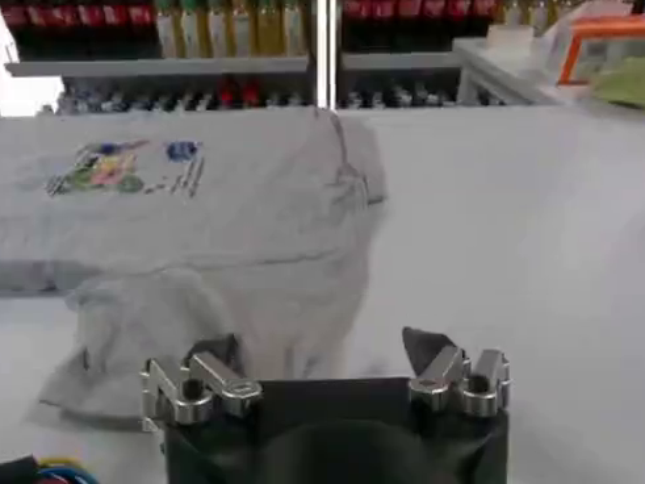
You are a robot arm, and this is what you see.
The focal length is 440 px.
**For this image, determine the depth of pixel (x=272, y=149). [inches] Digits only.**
19.5

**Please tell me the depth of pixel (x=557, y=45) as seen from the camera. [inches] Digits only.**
30.0

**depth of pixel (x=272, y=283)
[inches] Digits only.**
11.8

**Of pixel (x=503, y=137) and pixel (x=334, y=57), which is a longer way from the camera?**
pixel (x=334, y=57)

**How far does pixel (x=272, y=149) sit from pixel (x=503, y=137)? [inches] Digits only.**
11.0

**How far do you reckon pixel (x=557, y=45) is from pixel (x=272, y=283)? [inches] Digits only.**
29.0

